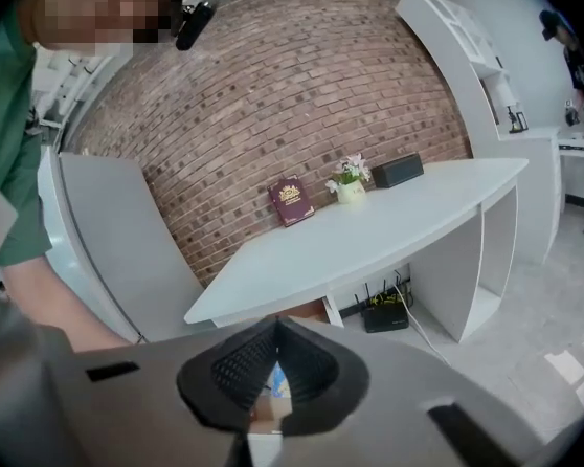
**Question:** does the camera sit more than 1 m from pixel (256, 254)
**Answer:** nope

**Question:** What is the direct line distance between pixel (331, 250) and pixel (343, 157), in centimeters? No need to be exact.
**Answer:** About 65 cm apart.

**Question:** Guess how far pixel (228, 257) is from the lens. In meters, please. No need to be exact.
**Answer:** Approximately 0.91 m.

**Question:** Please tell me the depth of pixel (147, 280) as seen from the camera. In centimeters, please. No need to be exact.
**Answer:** Somewhere near 51 cm.

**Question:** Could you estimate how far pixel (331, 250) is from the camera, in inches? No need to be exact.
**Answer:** Close to 14 in.

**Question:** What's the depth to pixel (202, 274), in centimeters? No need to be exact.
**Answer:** I'd say 93 cm.

